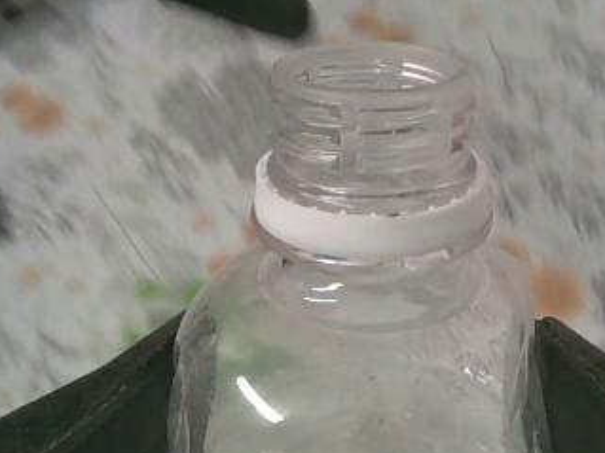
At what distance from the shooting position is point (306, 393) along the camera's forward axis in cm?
9.9

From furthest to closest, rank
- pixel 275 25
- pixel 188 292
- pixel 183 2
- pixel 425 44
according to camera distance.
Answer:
pixel 425 44
pixel 188 292
pixel 183 2
pixel 275 25

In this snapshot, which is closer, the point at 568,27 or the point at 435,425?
the point at 435,425

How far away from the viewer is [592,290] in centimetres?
47.1

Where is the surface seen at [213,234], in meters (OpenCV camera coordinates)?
(-0.064, 0.006, 0.557)

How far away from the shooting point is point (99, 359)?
20.52 inches

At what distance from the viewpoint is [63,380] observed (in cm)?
51.9

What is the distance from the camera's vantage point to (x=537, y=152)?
0.536 metres

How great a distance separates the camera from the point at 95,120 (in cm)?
64.6

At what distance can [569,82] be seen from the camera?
0.565 m

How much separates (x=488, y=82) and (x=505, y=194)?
0.108 m

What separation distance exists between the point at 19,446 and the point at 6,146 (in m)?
0.612

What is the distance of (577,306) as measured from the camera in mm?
467

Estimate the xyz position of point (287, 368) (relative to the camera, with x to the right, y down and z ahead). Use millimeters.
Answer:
(-2, 19, 102)

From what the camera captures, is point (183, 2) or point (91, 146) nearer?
point (183, 2)

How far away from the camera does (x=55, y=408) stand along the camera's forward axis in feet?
0.320

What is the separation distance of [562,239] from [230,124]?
0.278 meters

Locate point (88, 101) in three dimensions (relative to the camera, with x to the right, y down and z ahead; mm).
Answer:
(-182, -107, 660)

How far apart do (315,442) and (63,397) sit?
3.4cm

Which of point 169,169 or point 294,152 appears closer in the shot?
point 294,152

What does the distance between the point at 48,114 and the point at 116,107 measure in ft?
0.200

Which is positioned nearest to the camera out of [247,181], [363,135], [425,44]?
[363,135]

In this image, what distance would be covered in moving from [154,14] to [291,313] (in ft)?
2.139
